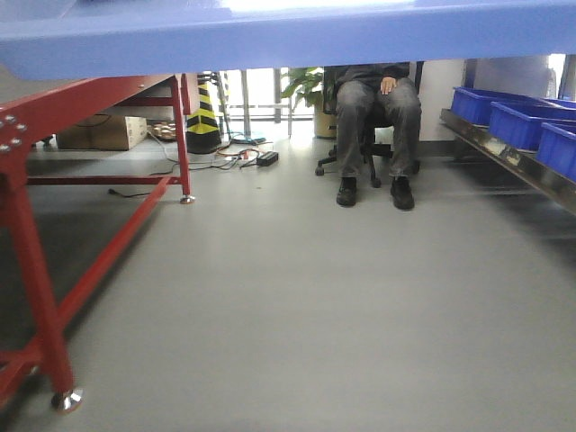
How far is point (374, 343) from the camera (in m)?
1.386
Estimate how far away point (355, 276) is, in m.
1.735
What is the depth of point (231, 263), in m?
1.851
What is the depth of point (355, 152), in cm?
230.4
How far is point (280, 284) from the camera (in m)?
1.704
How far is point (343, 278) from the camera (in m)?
1.713
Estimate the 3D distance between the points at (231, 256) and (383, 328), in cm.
75.5
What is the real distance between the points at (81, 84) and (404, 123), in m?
1.578
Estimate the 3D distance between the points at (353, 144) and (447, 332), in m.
1.188
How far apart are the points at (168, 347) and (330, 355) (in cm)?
50.4
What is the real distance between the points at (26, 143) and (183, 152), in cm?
139.3
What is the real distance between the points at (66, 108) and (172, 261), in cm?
85.7
